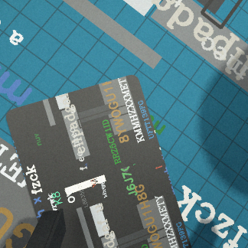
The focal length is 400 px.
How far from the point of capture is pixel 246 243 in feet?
0.562

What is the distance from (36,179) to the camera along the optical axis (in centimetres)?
16.2

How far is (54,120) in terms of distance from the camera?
16.3 centimetres

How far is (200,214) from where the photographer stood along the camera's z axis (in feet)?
0.556

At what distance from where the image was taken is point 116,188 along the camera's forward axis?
16.5 cm

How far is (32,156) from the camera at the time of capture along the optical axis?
0.162 meters

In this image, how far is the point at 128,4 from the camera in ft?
0.552

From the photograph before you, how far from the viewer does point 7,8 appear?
163 millimetres

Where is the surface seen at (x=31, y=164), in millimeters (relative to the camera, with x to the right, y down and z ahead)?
(-35, 16, 162)

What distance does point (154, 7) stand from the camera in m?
0.169
